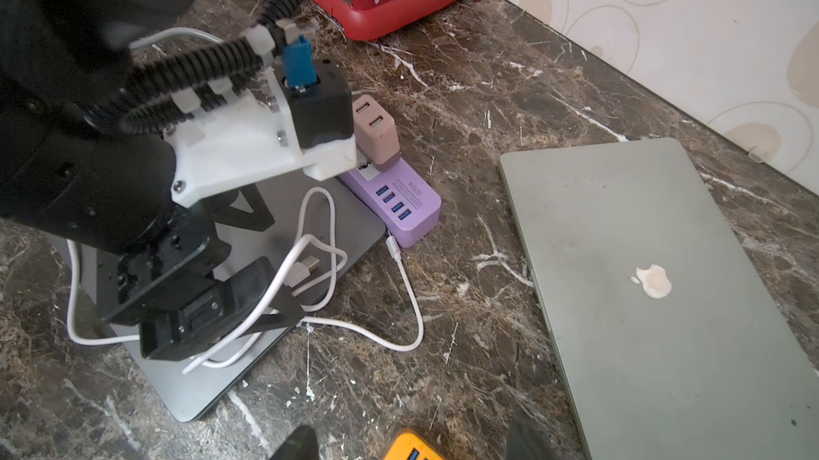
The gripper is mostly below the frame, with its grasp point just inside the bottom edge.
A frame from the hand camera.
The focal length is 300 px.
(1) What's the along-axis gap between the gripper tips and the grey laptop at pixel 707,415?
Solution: Roughly 10.2 cm.
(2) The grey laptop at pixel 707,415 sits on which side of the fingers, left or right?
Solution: Right.
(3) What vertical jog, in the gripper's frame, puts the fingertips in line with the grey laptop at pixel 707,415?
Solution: 11.6 cm down.
